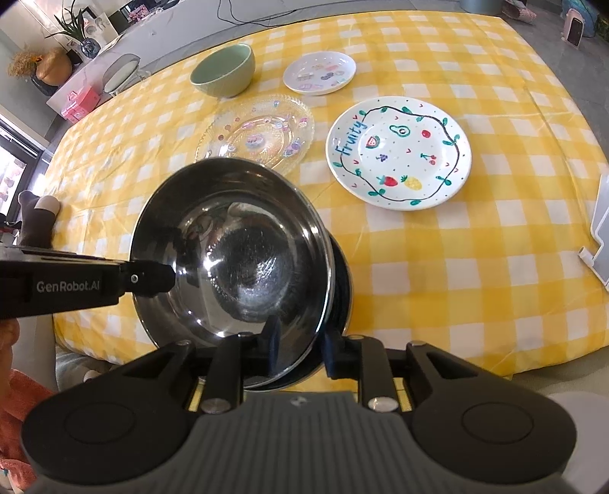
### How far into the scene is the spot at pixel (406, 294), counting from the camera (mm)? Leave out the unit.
224

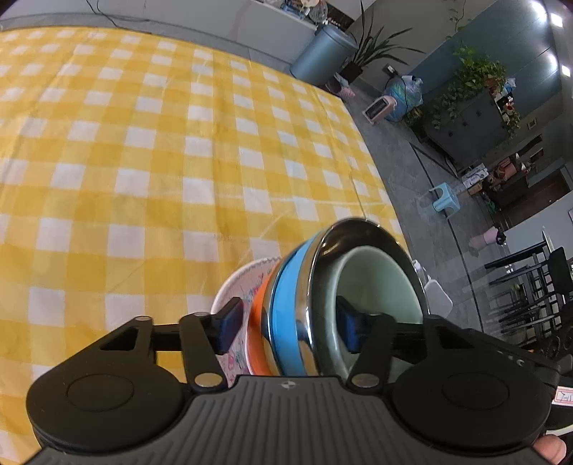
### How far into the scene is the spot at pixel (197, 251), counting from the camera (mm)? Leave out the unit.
216

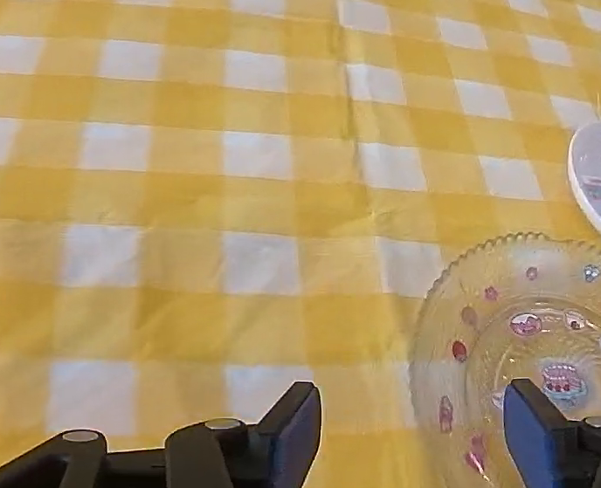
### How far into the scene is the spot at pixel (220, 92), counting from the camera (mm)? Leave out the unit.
307

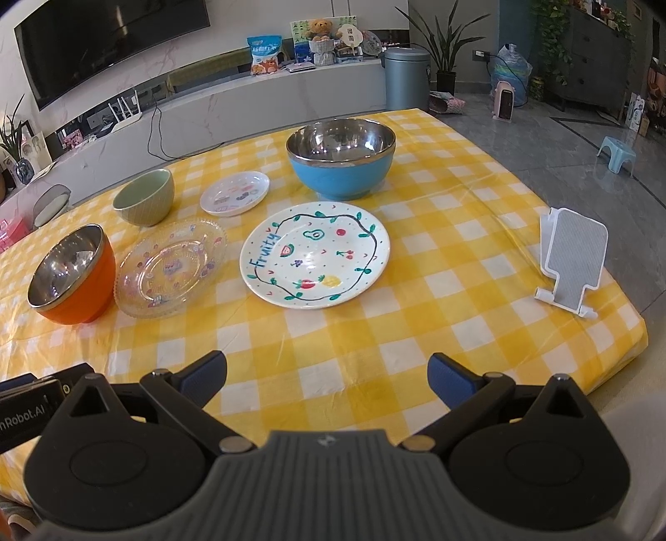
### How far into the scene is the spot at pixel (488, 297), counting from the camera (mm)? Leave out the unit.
256

